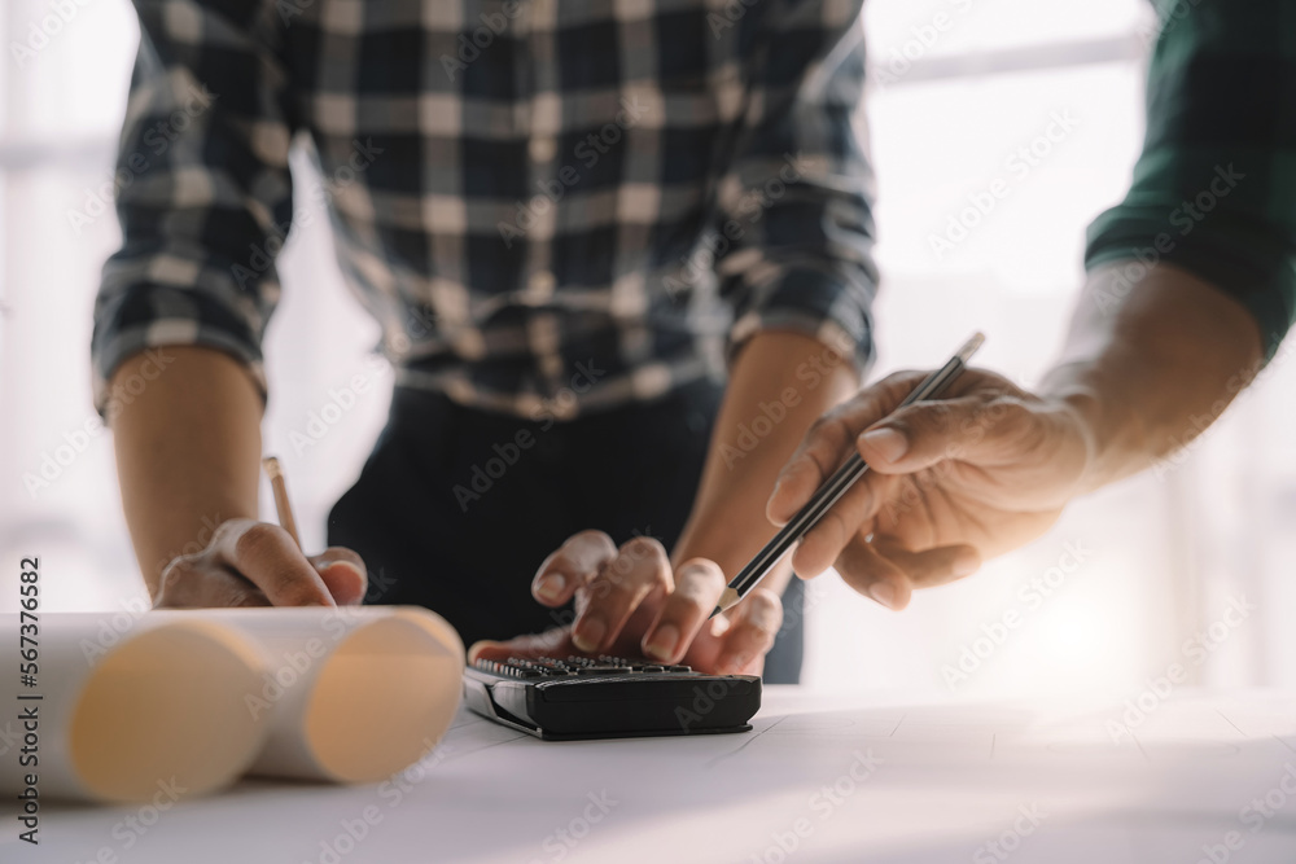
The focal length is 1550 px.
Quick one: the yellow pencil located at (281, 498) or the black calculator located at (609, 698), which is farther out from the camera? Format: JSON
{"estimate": "yellow pencil"}

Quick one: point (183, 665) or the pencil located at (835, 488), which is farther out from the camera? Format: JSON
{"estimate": "pencil located at (835, 488)"}

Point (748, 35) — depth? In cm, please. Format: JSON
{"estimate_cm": 99.3}

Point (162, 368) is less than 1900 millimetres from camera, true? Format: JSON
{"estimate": true}

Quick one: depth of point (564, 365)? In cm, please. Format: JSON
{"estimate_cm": 100.7}

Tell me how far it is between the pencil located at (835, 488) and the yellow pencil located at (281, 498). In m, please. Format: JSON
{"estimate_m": 0.293}

